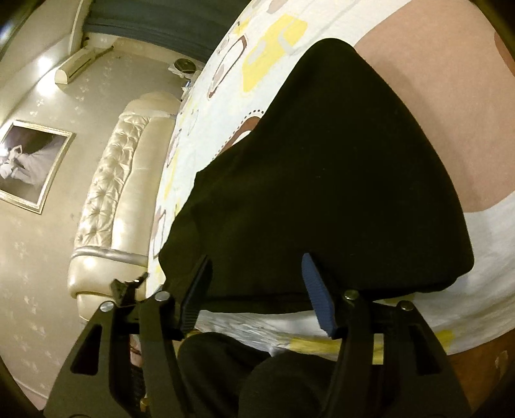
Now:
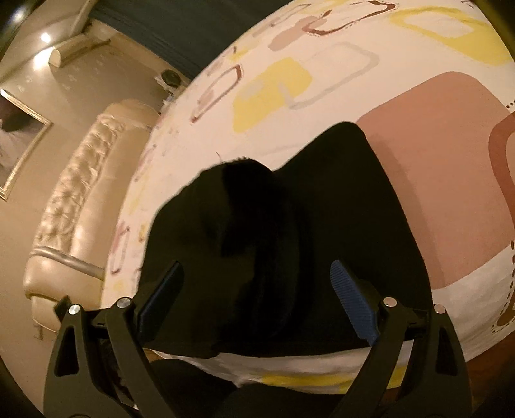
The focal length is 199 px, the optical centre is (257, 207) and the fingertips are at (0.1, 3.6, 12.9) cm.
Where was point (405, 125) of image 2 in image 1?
[403, 38]
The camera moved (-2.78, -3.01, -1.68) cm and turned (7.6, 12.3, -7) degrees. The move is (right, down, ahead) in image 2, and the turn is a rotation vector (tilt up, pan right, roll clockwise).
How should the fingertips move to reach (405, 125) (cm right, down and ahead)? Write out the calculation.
In image 1: (403, 38)
Lens distortion: too large to triangulate
Depth by eye ≈ 13.3 cm
Right of the camera ≈ 13.7 cm
Down from the camera ≈ -7.6 cm
From the fingertips = (right, down, depth) - fingertips = (13.7, -7.6, 13.3) - (0.1, 3.6, 12.9) = (13.6, -11.2, 0.4) cm
Is that point where the fingertips would close? no
